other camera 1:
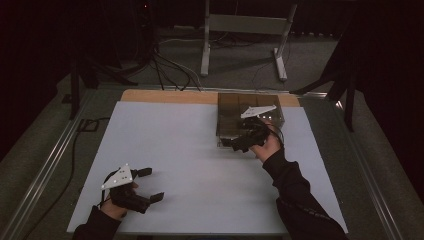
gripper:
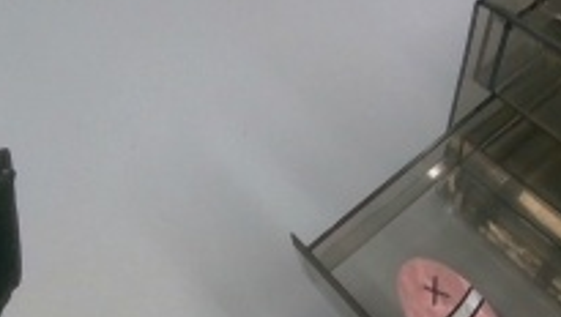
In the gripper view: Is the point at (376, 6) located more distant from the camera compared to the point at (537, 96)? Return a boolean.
true
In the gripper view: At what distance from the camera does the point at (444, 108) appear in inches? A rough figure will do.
11 in
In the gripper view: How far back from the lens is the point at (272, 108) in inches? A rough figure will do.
11 in
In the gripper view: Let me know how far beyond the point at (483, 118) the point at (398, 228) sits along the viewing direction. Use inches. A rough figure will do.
2 in
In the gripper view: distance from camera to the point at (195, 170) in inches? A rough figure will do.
10 in
